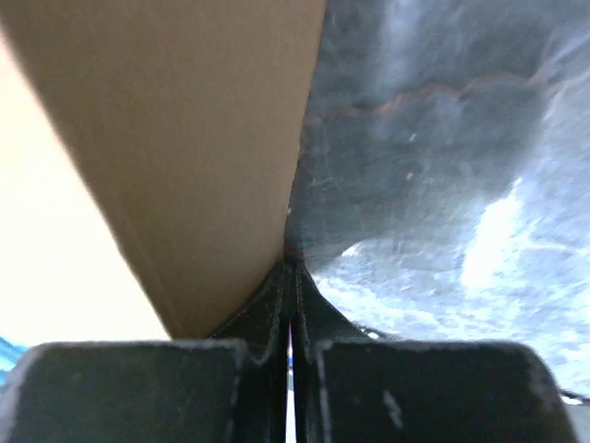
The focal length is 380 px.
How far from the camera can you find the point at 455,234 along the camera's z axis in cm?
10.6

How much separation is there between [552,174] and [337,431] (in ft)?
0.257

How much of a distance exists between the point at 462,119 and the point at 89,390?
8.1cm

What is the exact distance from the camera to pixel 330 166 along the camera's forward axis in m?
0.106

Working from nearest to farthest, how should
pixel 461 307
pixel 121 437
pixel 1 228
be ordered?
pixel 121 437 < pixel 1 228 < pixel 461 307

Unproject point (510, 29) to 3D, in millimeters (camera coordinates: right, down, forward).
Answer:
(37, -33, 66)

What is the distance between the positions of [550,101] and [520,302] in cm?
6.7

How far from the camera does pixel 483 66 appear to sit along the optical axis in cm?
7.2

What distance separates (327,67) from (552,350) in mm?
117

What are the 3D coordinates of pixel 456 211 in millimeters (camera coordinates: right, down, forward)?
(42, -3, 100)

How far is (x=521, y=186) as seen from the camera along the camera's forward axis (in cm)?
8.7

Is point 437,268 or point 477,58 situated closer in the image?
point 477,58

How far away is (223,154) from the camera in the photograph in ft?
0.237

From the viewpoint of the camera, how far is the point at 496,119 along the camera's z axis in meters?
0.078

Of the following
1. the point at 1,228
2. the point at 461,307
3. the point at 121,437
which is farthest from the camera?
the point at 461,307

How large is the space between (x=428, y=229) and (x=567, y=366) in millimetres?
75

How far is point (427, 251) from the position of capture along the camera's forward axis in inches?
4.52

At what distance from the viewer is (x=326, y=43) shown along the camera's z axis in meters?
0.081

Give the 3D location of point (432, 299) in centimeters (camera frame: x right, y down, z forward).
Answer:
(4.7, 2.7, 13.1)

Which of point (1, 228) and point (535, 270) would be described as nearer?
point (1, 228)

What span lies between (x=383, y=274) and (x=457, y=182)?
48 mm

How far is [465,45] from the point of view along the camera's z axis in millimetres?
71

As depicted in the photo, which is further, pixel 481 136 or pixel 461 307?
pixel 461 307
